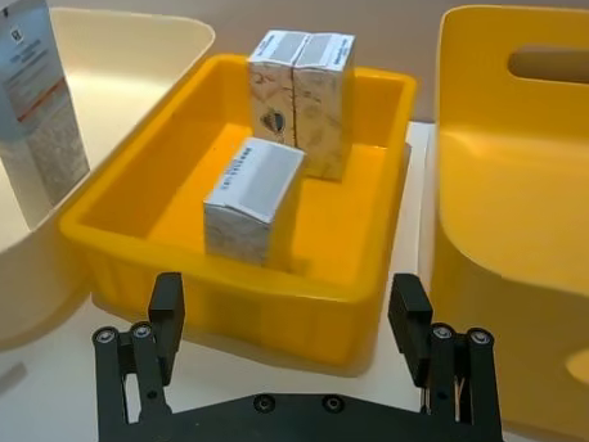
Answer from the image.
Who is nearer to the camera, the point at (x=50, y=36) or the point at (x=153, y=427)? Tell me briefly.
Should be the point at (x=153, y=427).

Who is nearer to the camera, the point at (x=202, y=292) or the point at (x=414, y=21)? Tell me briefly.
Should be the point at (x=202, y=292).

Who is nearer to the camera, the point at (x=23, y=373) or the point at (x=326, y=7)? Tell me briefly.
Should be the point at (x=23, y=373).

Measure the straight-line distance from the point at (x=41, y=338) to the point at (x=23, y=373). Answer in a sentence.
I'd say 23 mm.

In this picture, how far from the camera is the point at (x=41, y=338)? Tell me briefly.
306 mm from the camera.

